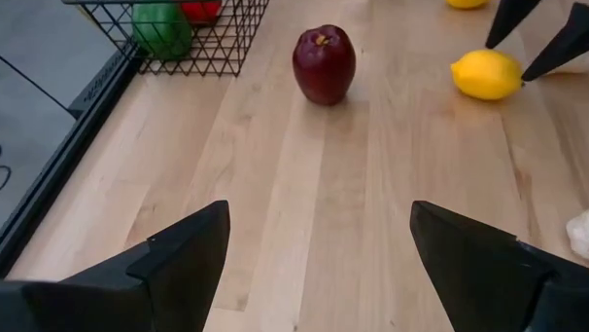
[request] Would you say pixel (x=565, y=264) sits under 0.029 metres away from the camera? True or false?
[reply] False
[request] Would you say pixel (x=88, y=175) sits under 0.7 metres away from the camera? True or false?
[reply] True
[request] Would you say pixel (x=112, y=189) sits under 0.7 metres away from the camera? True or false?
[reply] True
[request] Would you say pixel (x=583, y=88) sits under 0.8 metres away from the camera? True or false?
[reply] True
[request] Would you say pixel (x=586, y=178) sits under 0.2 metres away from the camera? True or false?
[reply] False
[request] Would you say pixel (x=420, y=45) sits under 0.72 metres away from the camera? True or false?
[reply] True
